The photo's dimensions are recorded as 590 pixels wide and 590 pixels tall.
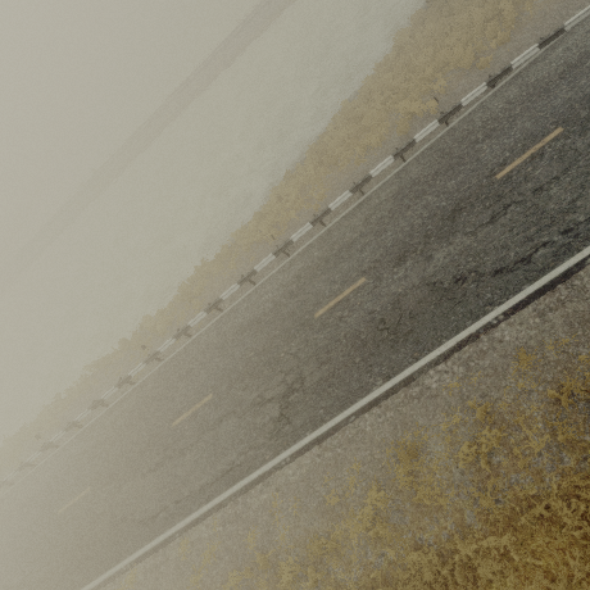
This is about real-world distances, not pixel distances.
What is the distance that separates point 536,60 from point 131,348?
2168cm

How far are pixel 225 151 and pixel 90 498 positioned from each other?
2180 centimetres

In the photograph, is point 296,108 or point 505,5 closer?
point 505,5

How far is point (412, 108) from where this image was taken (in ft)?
51.9

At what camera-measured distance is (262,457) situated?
13433 millimetres

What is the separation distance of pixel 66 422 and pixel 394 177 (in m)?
21.4

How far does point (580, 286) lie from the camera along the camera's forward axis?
31.8 feet

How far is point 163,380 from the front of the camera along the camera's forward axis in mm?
18862

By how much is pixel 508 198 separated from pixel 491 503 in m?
8.01

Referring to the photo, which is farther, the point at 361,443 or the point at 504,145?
the point at 504,145

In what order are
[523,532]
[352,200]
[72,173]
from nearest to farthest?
[523,532], [352,200], [72,173]

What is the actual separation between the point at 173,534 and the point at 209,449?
275 centimetres

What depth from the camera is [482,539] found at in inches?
357

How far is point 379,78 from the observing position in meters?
18.7

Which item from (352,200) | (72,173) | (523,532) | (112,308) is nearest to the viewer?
(523,532)

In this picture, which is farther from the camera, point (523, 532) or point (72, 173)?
point (72, 173)

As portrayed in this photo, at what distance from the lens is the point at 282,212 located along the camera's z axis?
18371 millimetres

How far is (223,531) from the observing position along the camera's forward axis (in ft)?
43.8

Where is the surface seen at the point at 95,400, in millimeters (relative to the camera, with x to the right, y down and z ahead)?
(-9604, 4996, 20668)

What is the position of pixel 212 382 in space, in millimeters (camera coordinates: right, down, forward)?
(-3209, 3347, 16502)

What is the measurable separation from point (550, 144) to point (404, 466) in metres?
9.96

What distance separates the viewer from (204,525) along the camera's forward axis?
13911mm
